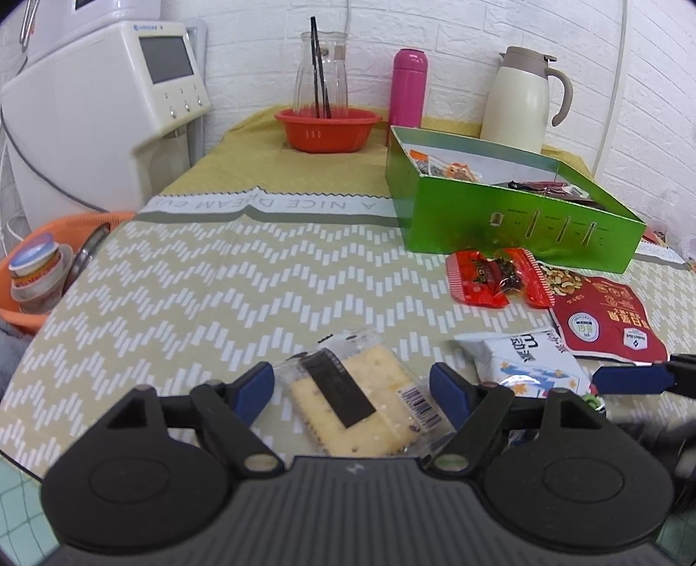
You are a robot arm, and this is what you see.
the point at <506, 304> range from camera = 9 inches
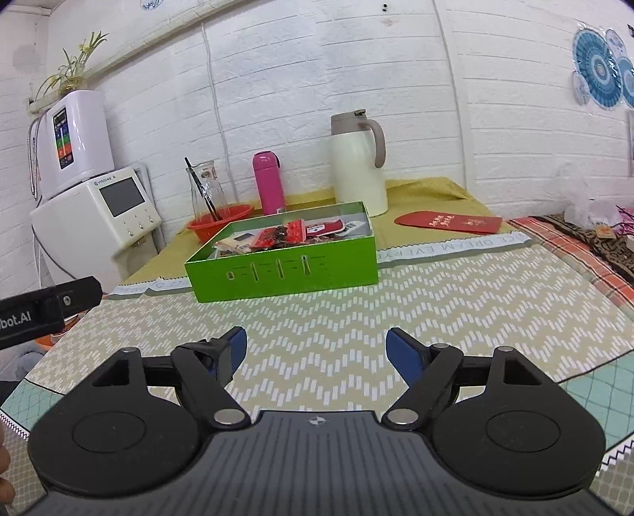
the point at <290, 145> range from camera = 30 inches
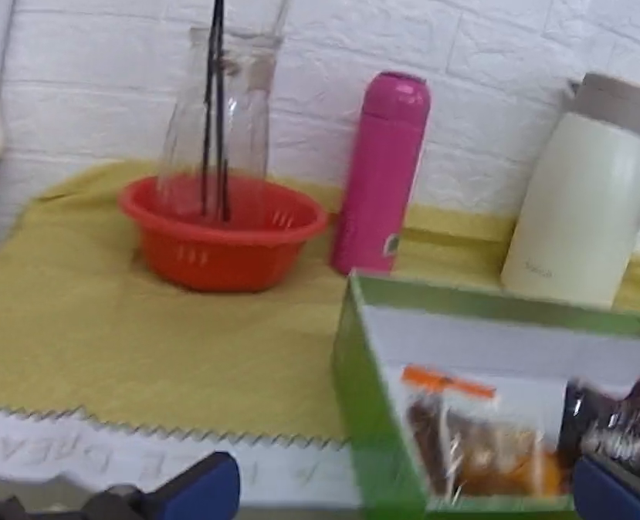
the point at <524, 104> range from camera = 23 inches
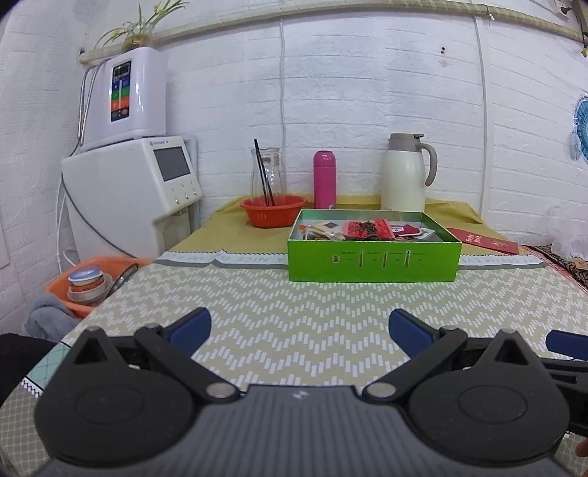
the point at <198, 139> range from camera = 32 inches
